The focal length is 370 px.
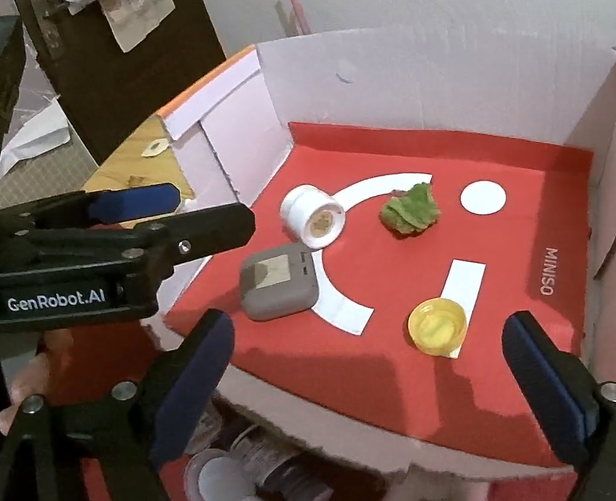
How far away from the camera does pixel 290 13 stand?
1251mm

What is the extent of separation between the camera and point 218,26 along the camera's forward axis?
1.46 metres

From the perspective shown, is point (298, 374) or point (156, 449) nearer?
point (156, 449)

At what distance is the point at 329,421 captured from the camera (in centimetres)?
15.7

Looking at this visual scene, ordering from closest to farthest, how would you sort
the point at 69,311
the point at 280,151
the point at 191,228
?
the point at 69,311 → the point at 191,228 → the point at 280,151

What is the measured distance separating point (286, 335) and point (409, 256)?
0.296 ft

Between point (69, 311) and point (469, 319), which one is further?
point (469, 319)

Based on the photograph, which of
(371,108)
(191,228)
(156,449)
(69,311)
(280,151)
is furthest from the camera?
(280,151)

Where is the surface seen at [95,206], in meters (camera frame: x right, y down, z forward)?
(-0.119, -0.021, 0.178)

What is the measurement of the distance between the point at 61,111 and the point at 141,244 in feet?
3.98

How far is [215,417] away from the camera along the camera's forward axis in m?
0.18

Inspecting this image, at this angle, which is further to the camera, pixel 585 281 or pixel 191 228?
pixel 585 281

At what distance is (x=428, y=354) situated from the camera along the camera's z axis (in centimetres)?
17.8

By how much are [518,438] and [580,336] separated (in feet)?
0.21

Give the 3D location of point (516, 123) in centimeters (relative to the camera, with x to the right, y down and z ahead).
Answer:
(14.0, -8.5, 20.8)

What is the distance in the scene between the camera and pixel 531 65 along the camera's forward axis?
0.17m

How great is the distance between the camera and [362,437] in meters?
0.14

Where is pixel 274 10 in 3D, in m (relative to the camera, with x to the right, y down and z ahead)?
(-0.173, -0.968, 1.271)

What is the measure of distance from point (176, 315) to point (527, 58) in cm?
28.9

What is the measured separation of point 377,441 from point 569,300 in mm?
128

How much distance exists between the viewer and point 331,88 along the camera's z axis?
0.27 m

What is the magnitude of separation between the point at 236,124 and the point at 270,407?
0.693ft

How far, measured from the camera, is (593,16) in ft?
2.28
